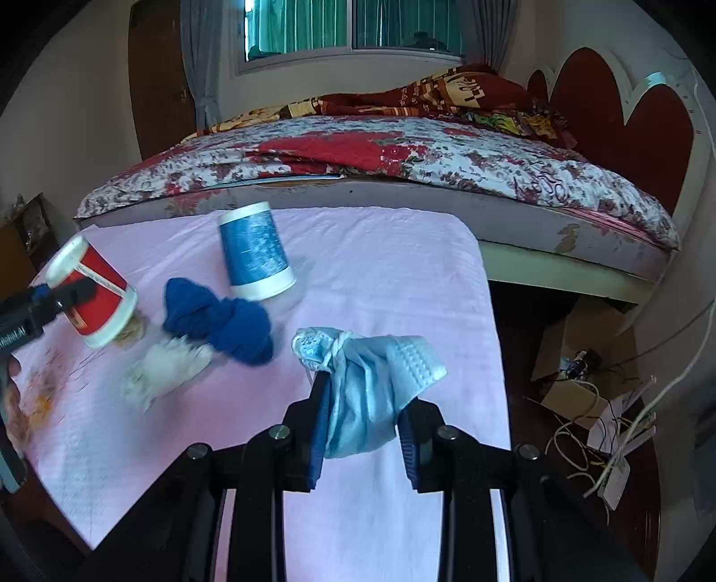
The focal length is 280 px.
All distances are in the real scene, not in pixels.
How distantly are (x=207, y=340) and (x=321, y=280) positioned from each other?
13.7 centimetres

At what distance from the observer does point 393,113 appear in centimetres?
97.6

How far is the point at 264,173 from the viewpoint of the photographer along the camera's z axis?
46.1 centimetres

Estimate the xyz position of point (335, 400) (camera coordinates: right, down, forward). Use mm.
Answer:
(-10, 35, 102)

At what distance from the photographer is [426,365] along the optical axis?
0.299 ft

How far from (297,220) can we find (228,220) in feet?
0.629

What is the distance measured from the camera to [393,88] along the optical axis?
4.362 ft

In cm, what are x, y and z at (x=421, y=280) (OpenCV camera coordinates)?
(6.6, -3.1, 29.0)

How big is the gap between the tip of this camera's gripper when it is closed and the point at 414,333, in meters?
0.119

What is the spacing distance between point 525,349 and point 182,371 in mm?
860

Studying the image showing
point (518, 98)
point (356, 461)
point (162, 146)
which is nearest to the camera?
point (356, 461)

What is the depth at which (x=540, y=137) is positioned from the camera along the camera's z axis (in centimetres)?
81.1

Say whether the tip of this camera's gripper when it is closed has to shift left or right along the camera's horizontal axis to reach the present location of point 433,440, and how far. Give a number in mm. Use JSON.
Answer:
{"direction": "right", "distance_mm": 21}

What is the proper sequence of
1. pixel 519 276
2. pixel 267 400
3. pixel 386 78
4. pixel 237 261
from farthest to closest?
pixel 386 78, pixel 519 276, pixel 237 261, pixel 267 400

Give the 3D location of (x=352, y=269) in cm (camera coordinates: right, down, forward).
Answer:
(-0.8, -4.4, 30.6)

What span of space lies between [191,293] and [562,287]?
2.363 ft

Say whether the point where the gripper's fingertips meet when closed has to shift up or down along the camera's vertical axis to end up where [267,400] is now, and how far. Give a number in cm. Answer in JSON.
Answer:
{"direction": "down", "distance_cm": 3.4}

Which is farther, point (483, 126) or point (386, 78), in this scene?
point (386, 78)

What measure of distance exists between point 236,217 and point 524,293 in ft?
3.260

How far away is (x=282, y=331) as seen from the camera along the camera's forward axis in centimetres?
24.6

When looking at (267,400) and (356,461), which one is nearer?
(356,461)

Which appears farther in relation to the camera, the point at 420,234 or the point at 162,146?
the point at 162,146

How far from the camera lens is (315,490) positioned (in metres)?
0.147

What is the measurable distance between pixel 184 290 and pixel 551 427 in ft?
2.689

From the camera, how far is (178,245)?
1.238ft

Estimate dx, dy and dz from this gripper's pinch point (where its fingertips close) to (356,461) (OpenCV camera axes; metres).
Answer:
(-0.003, 0.064, 0.032)

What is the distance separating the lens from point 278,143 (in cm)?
47.0
